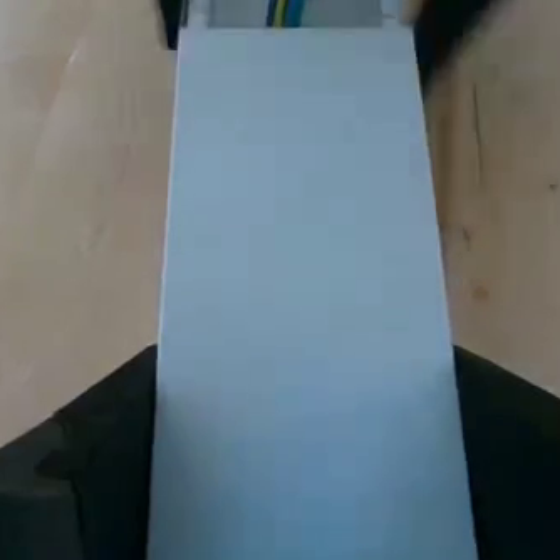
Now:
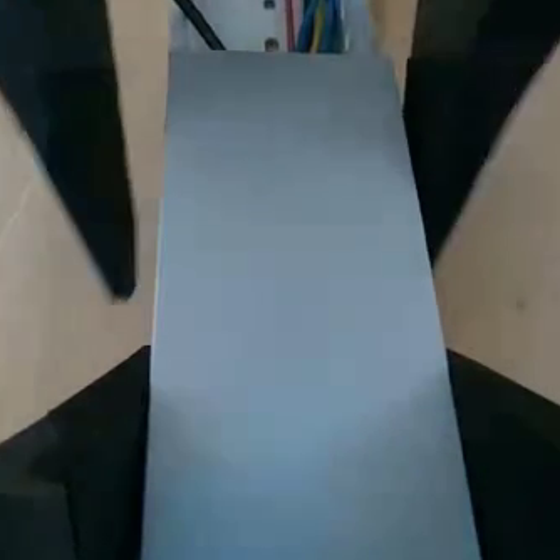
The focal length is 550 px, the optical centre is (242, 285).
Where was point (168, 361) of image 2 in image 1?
moved
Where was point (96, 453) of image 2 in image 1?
on the gripper
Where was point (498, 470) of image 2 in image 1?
on the gripper
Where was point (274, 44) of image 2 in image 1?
out of view
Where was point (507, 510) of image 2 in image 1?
on the gripper
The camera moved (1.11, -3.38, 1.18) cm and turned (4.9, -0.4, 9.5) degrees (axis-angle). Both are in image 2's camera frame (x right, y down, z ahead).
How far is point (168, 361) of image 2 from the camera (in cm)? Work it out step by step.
Match in image 1: it moved, so can't triangulate
Depth by eye ~ 8.4 cm
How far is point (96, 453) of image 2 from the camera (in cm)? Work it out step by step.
Match in image 1: it moves with the camera, so can't triangulate
Depth by eye ~ 7.1 cm
